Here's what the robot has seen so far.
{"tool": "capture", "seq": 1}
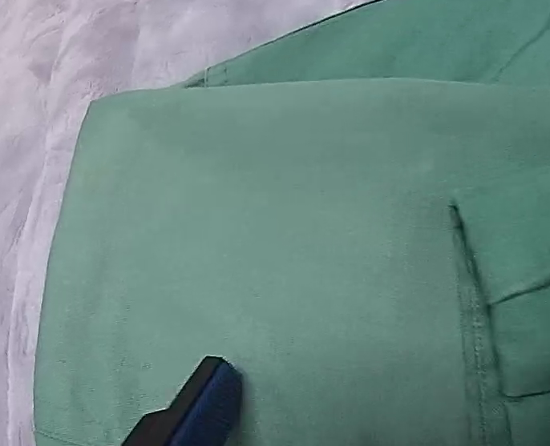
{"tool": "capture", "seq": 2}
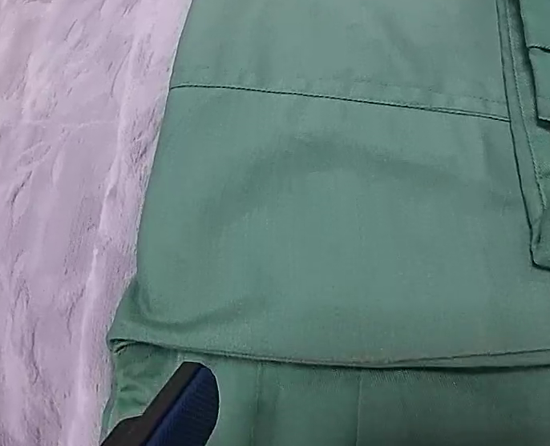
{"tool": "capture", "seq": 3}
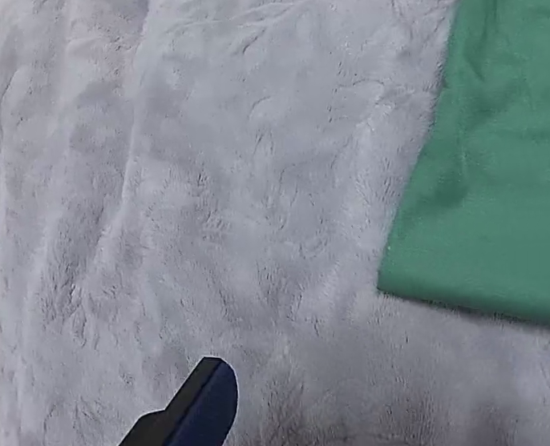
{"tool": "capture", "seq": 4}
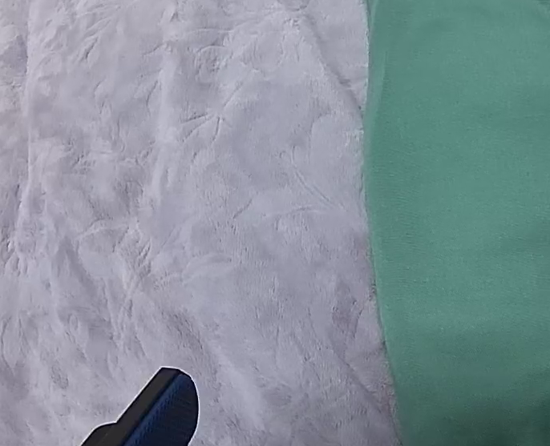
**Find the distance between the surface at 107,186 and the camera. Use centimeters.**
29.5 cm

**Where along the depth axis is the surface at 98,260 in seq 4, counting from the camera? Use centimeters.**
27.8 cm

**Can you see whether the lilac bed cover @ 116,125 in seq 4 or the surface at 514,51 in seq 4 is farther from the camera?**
the lilac bed cover @ 116,125 in seq 4

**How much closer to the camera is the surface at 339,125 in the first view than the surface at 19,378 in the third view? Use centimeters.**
8.1 cm

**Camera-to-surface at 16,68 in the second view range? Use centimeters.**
28.2 cm

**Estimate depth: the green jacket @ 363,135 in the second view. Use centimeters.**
16.3 cm

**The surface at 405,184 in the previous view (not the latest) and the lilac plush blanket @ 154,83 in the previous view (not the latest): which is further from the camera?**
the lilac plush blanket @ 154,83 in the previous view (not the latest)

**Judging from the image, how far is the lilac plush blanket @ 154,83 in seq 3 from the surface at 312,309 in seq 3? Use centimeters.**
14.0 cm

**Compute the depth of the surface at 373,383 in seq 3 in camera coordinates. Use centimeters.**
17.7 cm

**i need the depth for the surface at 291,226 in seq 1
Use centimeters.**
13.0 cm

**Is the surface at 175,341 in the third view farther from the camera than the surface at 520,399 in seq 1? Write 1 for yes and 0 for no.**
1

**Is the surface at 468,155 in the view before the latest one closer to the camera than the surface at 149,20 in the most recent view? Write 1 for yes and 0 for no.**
1

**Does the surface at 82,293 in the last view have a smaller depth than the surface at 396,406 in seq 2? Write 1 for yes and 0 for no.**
0

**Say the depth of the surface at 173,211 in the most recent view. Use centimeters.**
27.4 cm

